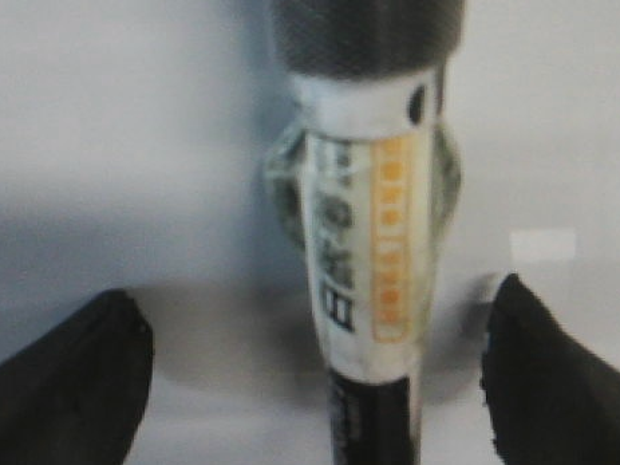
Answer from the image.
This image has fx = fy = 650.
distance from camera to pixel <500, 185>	10.9 centimetres
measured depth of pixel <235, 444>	14.3 centimetres
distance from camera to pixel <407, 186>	8.0 centimetres
